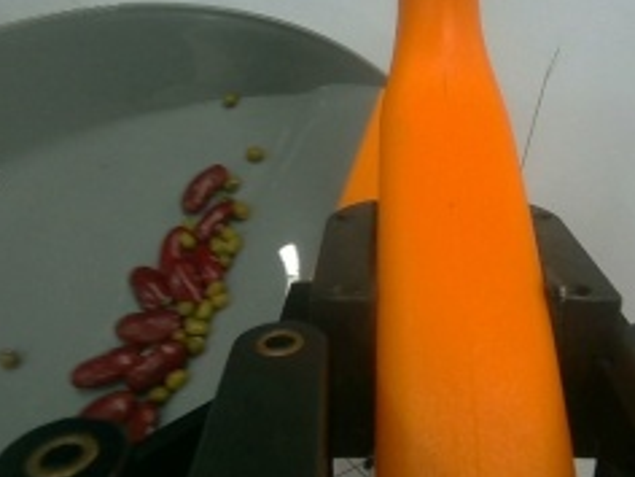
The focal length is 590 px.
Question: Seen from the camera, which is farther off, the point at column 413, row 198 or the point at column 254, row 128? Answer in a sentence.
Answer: As for the point at column 413, row 198 and the point at column 254, row 128, the farther away is the point at column 254, row 128.

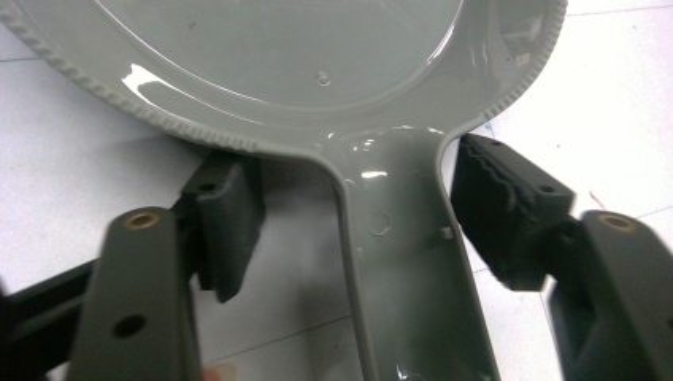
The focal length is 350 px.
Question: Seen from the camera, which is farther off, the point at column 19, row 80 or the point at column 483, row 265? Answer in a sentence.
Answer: As for the point at column 19, row 80 and the point at column 483, row 265, the farther away is the point at column 483, row 265.

